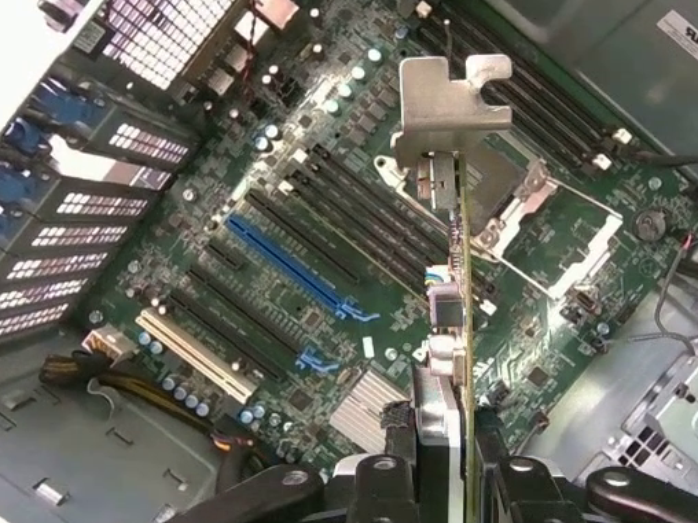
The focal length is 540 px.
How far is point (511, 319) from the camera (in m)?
0.35
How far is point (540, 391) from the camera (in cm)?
35.9
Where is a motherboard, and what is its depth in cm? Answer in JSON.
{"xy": [267, 298], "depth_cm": 34.9}
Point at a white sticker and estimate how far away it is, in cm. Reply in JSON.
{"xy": [682, 32], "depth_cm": 24.0}
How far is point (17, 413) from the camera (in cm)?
25.9
